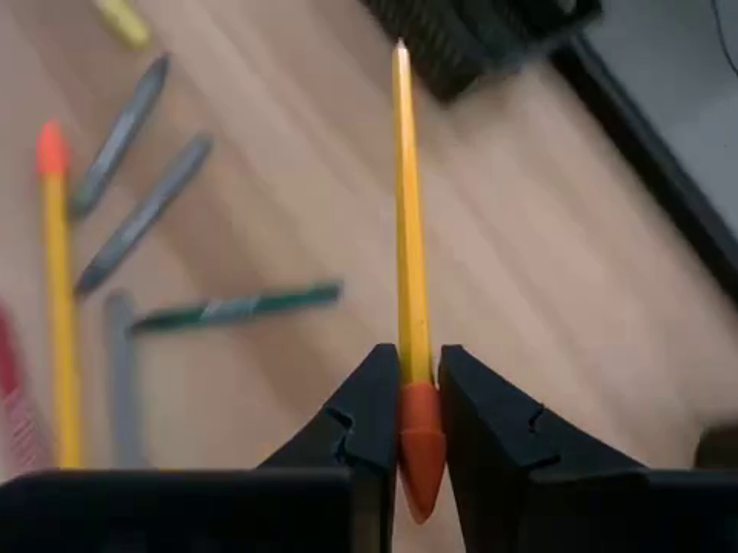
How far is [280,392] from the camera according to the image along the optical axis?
0.214m

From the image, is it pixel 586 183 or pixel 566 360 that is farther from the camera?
pixel 586 183

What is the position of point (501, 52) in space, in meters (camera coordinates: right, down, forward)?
(0.085, -0.143, 0.319)

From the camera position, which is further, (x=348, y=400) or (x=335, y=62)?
(x=335, y=62)

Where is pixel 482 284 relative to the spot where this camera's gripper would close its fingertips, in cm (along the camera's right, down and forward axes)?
(4.8, -1.5, 15.7)

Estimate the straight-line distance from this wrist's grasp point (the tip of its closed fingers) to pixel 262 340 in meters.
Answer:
0.124

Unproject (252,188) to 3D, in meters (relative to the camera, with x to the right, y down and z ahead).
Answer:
(-0.055, -0.042, 0.237)

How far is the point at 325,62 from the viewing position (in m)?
0.273

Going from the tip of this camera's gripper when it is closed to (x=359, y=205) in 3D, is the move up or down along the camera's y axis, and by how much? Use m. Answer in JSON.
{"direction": "up", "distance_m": 0.056}

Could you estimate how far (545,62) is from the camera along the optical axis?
0.335 m

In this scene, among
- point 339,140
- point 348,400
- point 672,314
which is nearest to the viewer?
point 348,400

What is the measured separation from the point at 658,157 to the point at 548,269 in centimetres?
11.8

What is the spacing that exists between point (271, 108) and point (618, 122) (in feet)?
0.742

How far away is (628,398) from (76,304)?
0.279 m

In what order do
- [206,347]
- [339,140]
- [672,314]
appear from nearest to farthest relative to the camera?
[206,347], [339,140], [672,314]

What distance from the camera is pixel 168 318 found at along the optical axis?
0.667 feet

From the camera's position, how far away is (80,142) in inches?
8.52

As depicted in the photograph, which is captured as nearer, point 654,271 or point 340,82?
point 340,82

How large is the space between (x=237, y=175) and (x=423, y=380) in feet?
0.565

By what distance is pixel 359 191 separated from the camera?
256 millimetres

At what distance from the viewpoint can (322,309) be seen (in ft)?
0.758

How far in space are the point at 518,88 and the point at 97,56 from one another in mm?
239

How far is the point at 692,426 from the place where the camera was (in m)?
0.288

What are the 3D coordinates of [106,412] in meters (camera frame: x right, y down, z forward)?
(-0.099, 0.052, 0.190)

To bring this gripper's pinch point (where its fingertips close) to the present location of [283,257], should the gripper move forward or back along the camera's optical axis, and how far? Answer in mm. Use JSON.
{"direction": "forward", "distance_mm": 123}

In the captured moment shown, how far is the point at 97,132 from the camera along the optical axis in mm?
220

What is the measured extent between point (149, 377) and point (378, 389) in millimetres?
148
